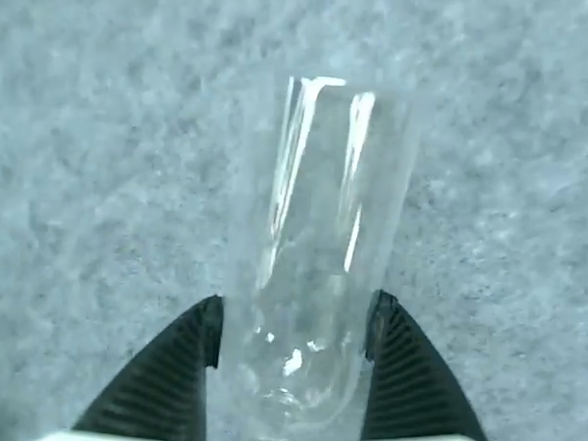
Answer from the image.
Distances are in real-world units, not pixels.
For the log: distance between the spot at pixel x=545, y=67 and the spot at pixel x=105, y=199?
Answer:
approx. 13.2cm
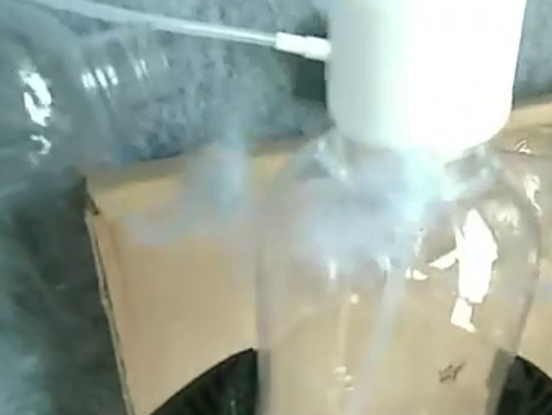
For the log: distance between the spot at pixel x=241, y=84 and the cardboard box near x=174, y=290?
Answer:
approx. 5.7cm
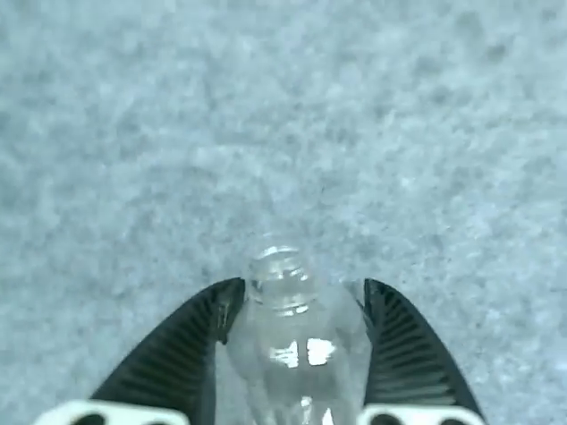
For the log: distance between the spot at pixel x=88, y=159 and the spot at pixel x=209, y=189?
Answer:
approx. 3.4cm
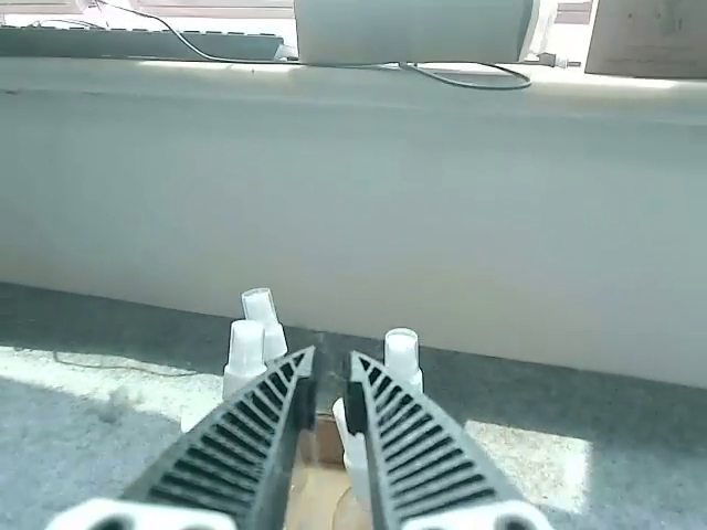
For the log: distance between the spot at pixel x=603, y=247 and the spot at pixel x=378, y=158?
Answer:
approx. 21.0cm
